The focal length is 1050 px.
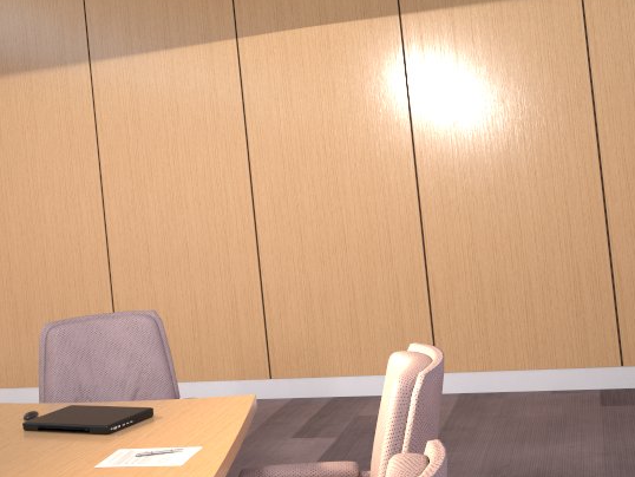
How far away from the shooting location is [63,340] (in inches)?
158

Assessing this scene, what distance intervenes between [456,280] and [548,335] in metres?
0.63

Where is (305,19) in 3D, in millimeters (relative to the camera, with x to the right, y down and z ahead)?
(-78, -1416, 6707)

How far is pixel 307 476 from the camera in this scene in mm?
2903

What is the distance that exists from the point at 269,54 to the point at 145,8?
0.95 meters

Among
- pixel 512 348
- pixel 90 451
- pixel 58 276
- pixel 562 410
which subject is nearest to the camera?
pixel 90 451

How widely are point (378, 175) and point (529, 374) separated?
1.51m

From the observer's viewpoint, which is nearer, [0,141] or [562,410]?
[562,410]

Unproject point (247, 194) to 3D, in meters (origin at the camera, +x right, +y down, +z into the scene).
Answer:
(-0.46, -0.29, 6.90)

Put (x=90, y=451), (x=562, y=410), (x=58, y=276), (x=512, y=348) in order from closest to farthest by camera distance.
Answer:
(x=90, y=451) < (x=562, y=410) < (x=512, y=348) < (x=58, y=276)

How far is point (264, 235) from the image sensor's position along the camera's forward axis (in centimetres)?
689

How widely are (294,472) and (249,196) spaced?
410 cm

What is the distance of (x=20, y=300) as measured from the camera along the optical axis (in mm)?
7370

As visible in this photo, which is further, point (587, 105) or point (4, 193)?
point (4, 193)

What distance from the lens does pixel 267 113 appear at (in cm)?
682

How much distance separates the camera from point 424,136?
6584mm

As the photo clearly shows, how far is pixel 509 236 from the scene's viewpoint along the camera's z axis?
21.4ft

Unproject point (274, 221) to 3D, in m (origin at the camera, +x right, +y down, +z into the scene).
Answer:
(-0.28, -0.11, 6.86)

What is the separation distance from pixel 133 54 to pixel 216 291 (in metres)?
1.70

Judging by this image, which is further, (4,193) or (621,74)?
(4,193)

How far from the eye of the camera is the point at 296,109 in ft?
22.2

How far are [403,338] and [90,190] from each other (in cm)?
236

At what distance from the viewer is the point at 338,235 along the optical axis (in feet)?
22.2
